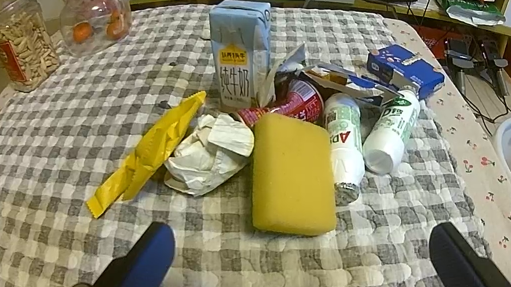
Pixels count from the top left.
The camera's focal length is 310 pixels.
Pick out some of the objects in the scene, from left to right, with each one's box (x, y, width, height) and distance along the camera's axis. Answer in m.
- yellow wrapper: [86, 91, 120, 127]; 0.221 m
- crumpled white paper: [165, 114, 89, 82]; 0.226 m
- red can: [235, 79, 88, 50]; 0.276 m
- yellow sponge: [253, 113, 83, 123]; 0.207 m
- white plastic bottle: [324, 93, 41, 113]; 0.281 m
- white plastic bottle: [363, 90, 58, 85]; 0.258 m
- dark blue box: [367, 45, 78, 55]; 0.364 m

